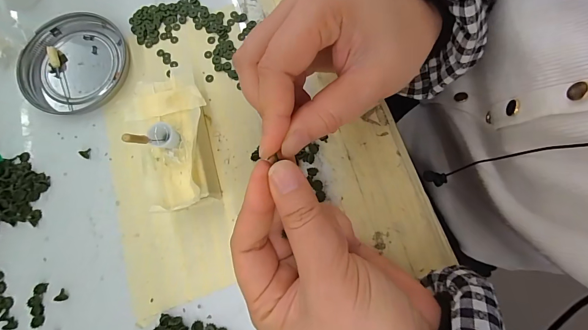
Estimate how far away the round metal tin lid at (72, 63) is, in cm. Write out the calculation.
Opposite edges: (16, 63), (129, 63)
Real size ≈ 8.4 cm
Size in the image = 129 - 16 = 113 px
Focal length ≈ 320 px
Depth = focal length * real size / size in the image = 320 * 8.4 / 113 = 23.8 cm
